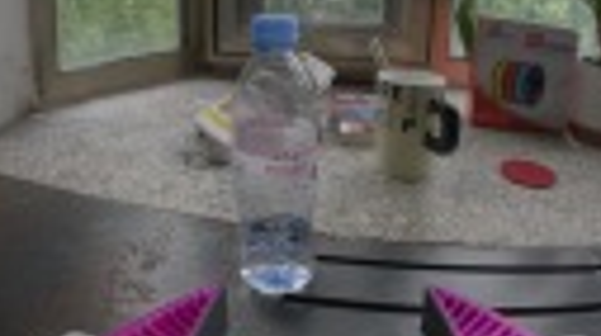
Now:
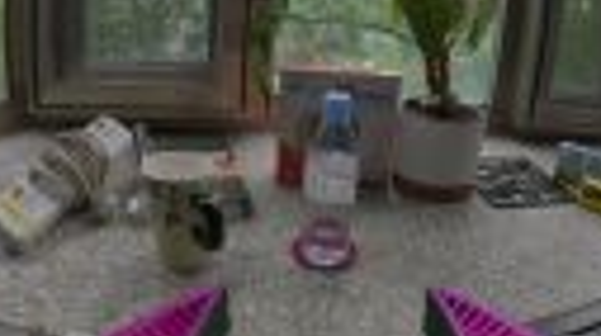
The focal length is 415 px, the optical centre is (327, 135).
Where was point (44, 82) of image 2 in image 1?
[224, 31]
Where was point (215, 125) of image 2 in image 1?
hidden
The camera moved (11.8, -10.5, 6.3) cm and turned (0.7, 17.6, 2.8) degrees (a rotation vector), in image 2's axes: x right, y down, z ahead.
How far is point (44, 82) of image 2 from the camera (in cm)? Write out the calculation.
Same point in image 1: (224, 31)
Lens distortion: too large to triangulate
Estimated depth ~ 83.8 cm
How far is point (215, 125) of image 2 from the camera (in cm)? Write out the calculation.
Same point in image 1: hidden, so can't triangulate
Estimated depth ~ 95.6 cm
